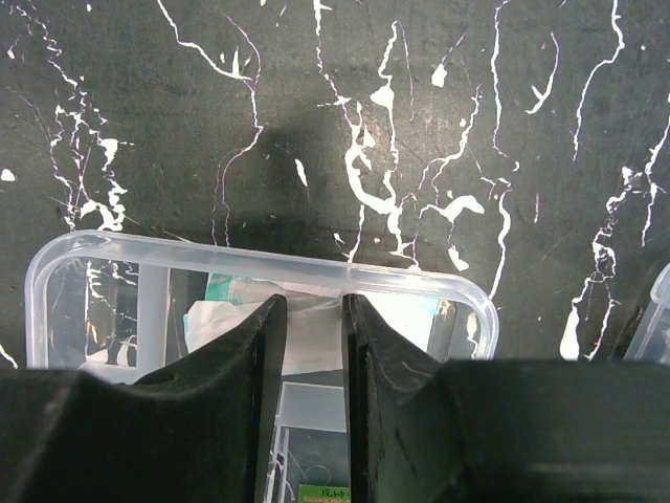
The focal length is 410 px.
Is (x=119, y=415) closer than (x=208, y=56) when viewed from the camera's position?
Yes

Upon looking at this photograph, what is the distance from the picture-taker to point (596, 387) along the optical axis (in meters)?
0.033

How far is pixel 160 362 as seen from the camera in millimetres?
163

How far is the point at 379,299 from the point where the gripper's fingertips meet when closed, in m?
0.027

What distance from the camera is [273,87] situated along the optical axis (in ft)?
0.465

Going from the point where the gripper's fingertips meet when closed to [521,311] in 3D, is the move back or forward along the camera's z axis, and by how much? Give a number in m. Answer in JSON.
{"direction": "forward", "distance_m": 0.020}

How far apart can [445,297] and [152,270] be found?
0.107 metres

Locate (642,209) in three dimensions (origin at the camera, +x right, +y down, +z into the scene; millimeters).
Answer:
(122, -18, 162)

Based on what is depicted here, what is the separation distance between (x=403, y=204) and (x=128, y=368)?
12.5 cm

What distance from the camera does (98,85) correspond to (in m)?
0.137

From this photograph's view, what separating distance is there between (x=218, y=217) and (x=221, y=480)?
10.0 centimetres

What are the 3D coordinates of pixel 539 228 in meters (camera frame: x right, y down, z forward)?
(0.080, -0.010, 0.161)

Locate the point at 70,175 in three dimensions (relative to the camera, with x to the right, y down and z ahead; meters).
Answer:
(-0.093, -0.028, 0.143)

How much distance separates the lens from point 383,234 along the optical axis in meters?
0.157

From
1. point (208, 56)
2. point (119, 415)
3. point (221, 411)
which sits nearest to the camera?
point (119, 415)

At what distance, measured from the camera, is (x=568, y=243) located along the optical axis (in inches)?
6.44

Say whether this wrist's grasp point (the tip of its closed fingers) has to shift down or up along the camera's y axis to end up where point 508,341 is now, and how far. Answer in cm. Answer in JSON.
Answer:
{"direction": "down", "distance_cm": 1.9}

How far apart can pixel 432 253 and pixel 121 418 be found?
0.135 m

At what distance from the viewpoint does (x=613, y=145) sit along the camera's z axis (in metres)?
0.155

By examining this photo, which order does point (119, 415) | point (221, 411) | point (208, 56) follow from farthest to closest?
point (208, 56) > point (221, 411) > point (119, 415)

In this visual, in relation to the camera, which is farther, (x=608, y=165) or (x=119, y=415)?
(x=608, y=165)

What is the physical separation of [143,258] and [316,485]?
0.123 m

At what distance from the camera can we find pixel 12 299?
152 millimetres

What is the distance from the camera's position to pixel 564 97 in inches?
5.90

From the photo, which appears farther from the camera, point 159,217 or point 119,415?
point 159,217

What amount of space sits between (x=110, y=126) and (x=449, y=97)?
0.119m

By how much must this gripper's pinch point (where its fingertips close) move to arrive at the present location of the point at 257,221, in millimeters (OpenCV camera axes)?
(-21, -29, 3)
